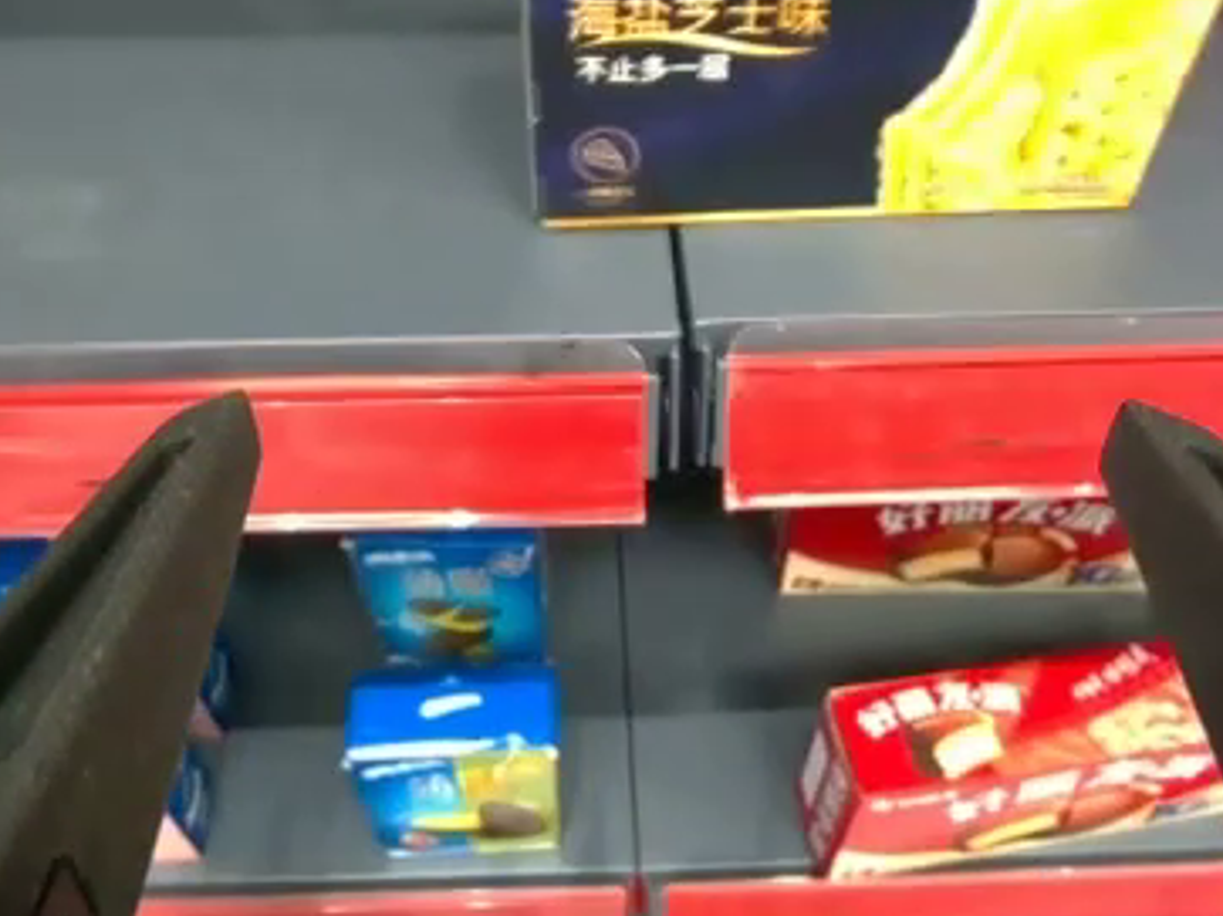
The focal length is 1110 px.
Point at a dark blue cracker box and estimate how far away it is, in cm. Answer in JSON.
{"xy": [454, 755], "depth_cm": 49.6}
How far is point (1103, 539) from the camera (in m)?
0.65
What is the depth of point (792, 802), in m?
0.61
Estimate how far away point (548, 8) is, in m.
0.24
